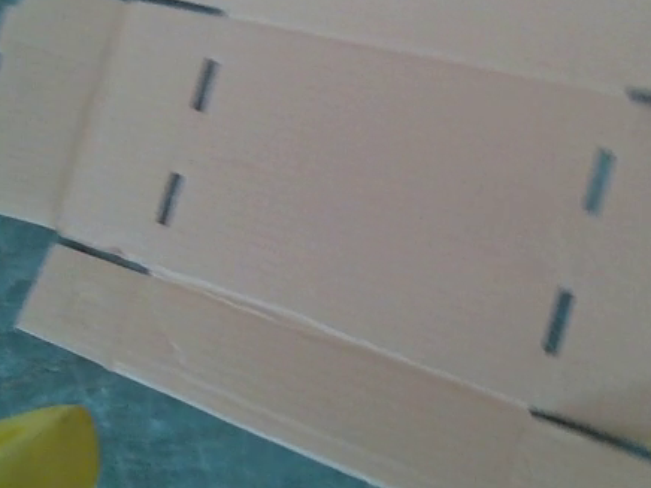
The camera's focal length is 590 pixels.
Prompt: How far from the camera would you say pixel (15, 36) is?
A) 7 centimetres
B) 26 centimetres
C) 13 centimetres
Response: B

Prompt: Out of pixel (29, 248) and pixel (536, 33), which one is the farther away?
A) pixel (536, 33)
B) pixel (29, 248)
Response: B

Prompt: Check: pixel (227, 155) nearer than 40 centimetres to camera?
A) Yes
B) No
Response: A

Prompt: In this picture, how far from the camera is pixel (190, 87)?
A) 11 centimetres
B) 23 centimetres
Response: B

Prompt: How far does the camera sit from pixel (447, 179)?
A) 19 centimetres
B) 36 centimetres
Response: A

